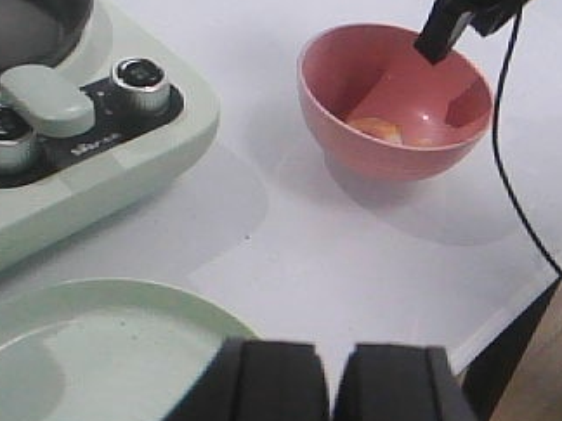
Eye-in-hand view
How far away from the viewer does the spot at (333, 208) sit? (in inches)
About 21.8 in.
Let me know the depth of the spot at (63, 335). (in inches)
About 17.5 in.
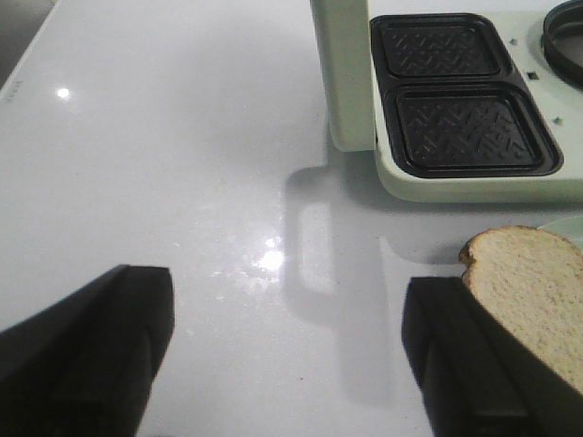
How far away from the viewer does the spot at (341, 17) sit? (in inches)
About 10.0 in.
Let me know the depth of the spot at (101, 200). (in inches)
About 17.5 in.
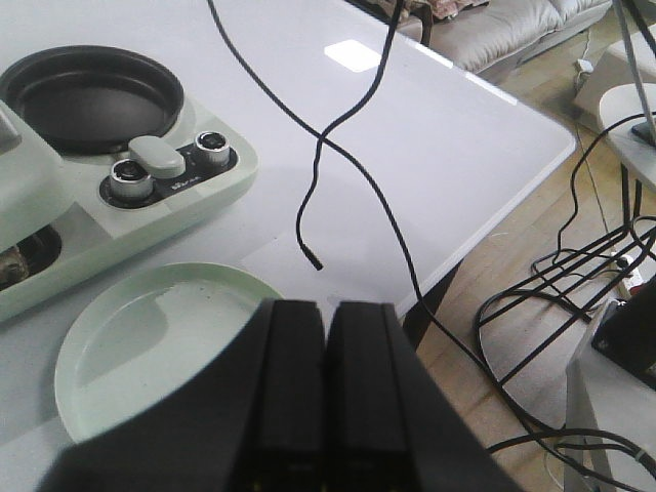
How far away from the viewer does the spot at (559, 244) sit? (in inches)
About 74.0 in.
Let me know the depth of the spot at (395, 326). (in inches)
About 4.0 in.
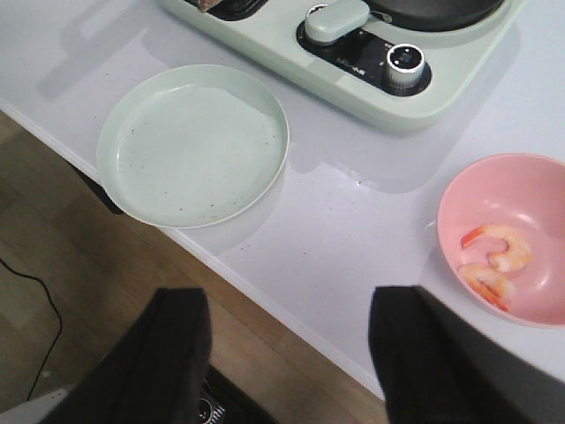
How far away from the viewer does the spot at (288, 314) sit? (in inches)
About 14.2 in.
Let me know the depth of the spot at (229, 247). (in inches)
About 15.3 in.
